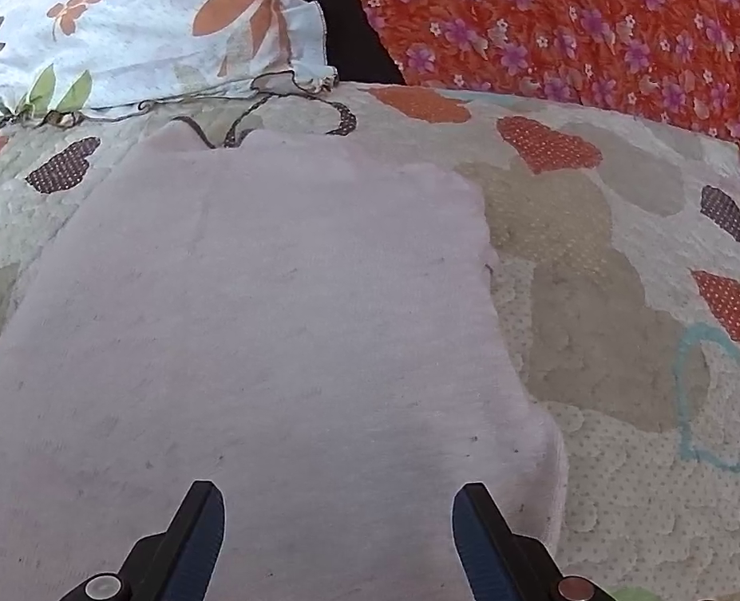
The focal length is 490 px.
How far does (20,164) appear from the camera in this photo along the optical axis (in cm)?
36.1

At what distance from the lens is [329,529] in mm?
135

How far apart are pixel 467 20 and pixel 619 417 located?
16.19 inches

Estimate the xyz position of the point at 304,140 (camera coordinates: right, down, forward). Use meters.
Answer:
(-0.041, -0.105, 0.308)

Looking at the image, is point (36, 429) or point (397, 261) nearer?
point (36, 429)

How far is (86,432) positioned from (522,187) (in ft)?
0.96

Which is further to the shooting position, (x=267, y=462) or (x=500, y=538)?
(x=267, y=462)

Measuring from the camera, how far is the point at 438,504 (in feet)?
0.45

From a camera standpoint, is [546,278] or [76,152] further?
[76,152]

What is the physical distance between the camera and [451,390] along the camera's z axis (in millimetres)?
156

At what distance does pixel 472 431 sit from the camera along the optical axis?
0.15m

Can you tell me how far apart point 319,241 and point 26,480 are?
0.15 metres

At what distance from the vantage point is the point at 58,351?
0.515 feet

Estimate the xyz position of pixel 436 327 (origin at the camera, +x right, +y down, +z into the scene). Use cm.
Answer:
(2.3, 0.9, 17.3)

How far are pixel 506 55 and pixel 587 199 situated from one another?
0.23m

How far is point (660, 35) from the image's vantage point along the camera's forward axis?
39.2 cm

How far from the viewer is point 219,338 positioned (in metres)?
0.17

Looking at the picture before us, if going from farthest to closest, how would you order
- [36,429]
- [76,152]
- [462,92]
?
[462,92] > [76,152] > [36,429]

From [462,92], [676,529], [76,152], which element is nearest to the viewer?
[676,529]

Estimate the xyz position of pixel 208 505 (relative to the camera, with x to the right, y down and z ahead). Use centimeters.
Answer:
(-3.4, 4.3, 9.5)

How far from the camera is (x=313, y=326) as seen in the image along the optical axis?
0.571 feet

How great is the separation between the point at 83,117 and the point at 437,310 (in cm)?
42.6

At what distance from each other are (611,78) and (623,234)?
0.26m
